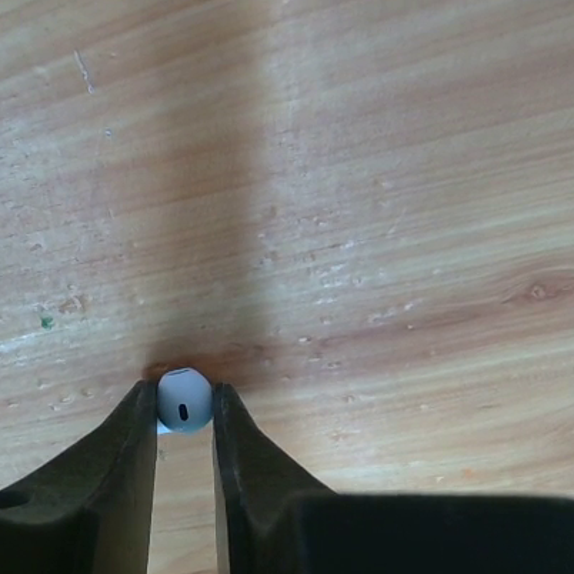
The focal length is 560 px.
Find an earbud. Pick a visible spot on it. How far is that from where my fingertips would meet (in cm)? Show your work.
Where the fingertips would meet: pixel (185, 399), depth ≈ 14.9 cm
Earbud: pixel (183, 390), depth ≈ 14.1 cm
Forward = object depth − fingertip depth = 14.1 − 14.9 = -0.8 cm
Right of the fingertips ≈ 0.0 cm
Down from the fingertips ≈ -0.3 cm
Straight-line distance = √(forward² + right² + down²) = √((-0.8)² + 0.0² + (-0.3)²) = 0.9 cm
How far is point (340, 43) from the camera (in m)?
0.107
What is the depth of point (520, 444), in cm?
16.8
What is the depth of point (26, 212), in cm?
12.4
